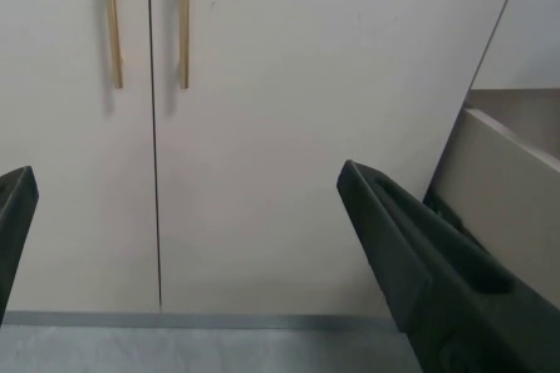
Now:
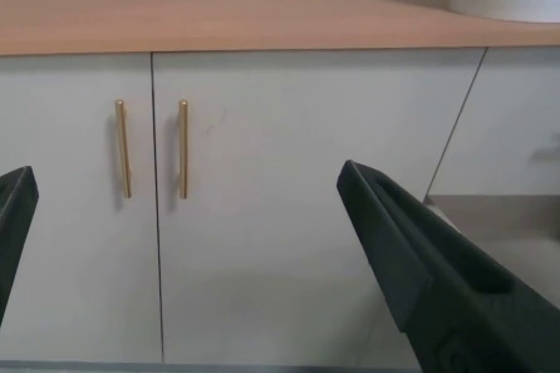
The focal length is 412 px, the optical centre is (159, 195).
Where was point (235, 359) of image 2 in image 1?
[241, 308]
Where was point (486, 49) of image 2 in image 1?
out of view
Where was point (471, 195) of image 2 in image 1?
[518, 90]
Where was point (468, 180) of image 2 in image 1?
[516, 69]
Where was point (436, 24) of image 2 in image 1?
out of view
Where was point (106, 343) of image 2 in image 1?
[97, 288]
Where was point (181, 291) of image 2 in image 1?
[181, 221]
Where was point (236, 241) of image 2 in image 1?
[244, 154]
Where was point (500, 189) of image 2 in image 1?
[554, 81]
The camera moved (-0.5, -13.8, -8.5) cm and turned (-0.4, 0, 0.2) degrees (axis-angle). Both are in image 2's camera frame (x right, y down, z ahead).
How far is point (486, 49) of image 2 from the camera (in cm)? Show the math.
Same point in image 1: out of view, so can't triangulate
Depth ≈ 48.1 cm
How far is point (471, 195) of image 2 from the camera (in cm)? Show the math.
Same point in image 1: (518, 90)
Lens distortion: too large to triangulate
Depth ≈ 60.2 cm
